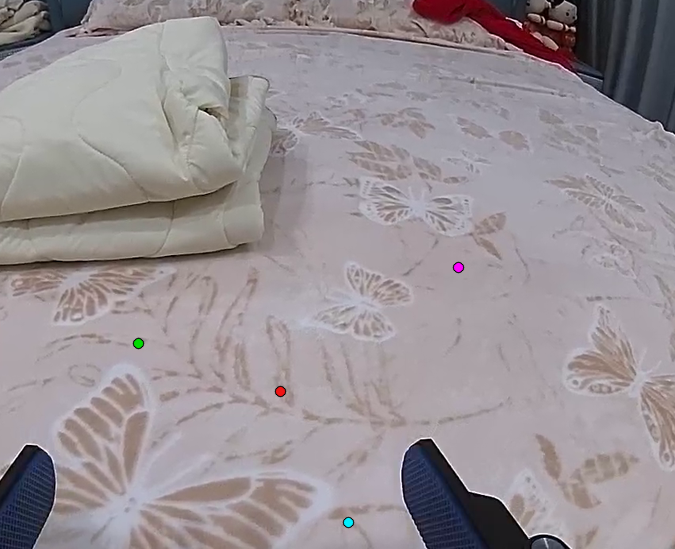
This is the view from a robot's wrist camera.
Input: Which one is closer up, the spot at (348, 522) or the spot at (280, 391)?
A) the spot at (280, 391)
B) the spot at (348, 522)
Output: B)
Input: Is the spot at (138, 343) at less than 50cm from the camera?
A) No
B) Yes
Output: B)
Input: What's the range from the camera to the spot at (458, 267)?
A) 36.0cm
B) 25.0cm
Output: A)
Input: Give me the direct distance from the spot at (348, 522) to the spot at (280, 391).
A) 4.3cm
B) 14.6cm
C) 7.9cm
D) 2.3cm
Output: C)
